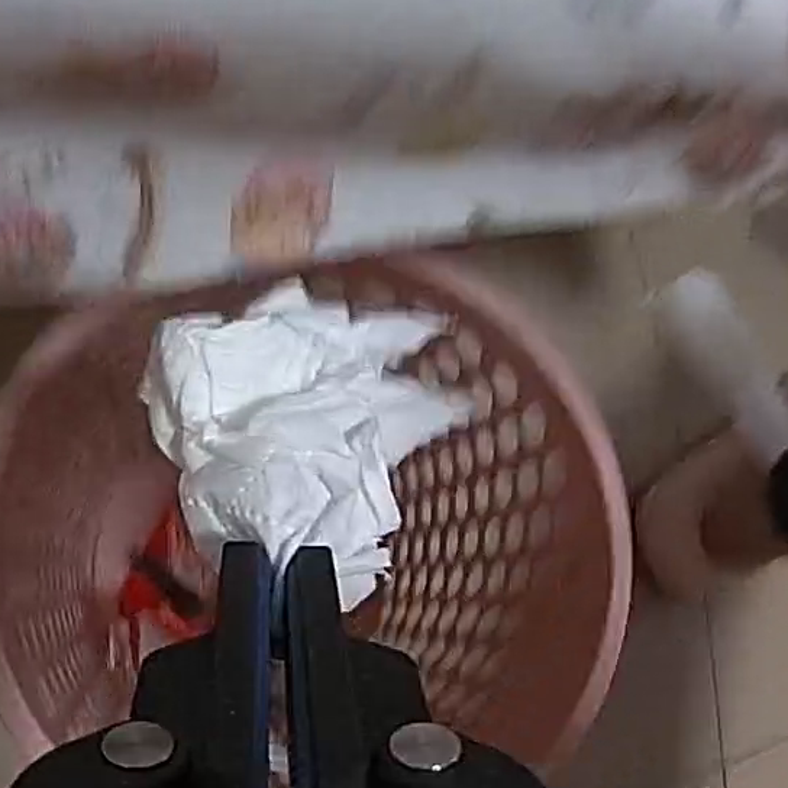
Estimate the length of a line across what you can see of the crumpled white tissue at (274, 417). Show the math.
Actual size ≈ 4.3 cm
Opposite edges: (145, 369), (396, 464)
Apparent size = √((396 − 145)² + (464 − 369)²) = 268 px
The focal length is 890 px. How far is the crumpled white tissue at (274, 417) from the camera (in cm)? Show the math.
Distance from the camera = focal length × actual size ÷ apparent size = 890 × 4.3 ÷ 268 = 14.3 cm
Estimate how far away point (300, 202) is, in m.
0.19
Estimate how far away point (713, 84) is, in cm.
14.2
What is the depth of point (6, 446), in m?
0.28
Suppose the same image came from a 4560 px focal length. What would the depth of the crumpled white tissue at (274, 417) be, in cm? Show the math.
Distance from the camera = focal length × actual size ÷ apparent size = 4560 × 4.3 ÷ 268 = 73.2 cm
